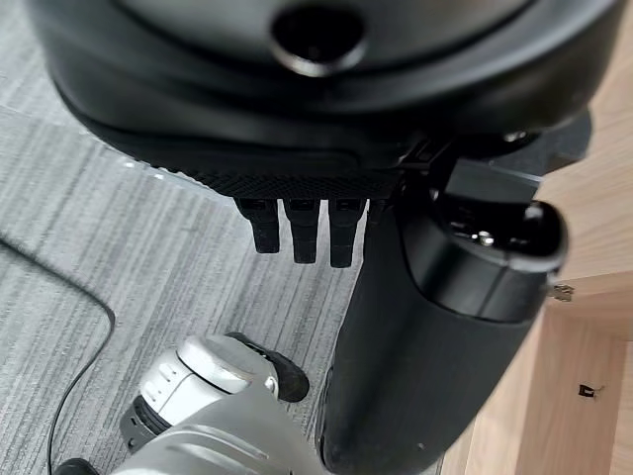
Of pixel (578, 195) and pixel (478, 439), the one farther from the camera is pixel (478, 439).
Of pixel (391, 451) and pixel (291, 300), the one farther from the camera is pixel (291, 300).
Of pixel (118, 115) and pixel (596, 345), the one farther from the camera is pixel (596, 345).
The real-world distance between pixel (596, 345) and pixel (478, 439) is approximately 24.0 cm.
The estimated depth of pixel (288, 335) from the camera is 48.7 cm.
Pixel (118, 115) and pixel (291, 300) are 45.6 cm apart.
